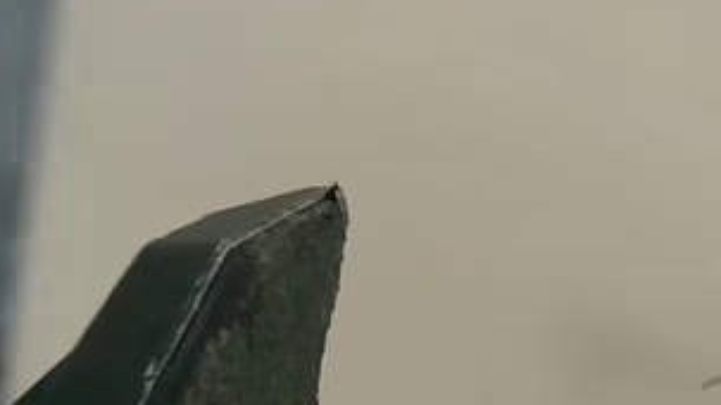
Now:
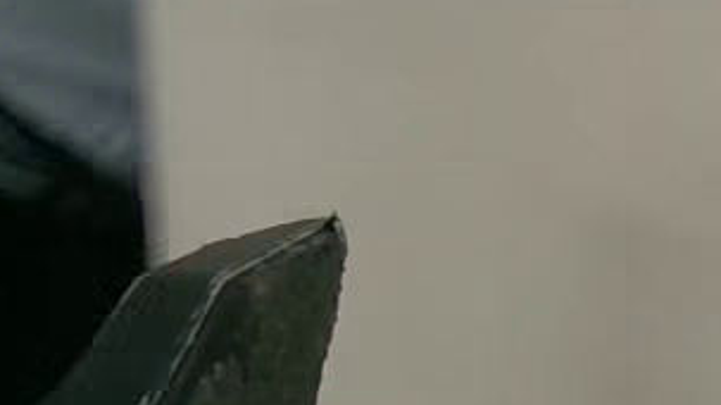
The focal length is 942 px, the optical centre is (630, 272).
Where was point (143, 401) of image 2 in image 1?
on the gripper
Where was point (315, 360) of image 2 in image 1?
on the gripper
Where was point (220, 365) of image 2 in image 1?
on the gripper
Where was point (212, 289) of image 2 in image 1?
on the gripper
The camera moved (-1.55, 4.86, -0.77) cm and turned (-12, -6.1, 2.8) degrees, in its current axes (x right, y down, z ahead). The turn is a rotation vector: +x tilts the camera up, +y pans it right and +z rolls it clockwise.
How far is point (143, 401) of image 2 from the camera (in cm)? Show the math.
Match in image 1: it moves with the camera, so can't triangulate
Depth ~ 6.0 cm
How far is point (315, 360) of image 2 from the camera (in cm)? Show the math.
Match in image 1: it moves with the camera, so can't triangulate
Depth ~ 9.0 cm
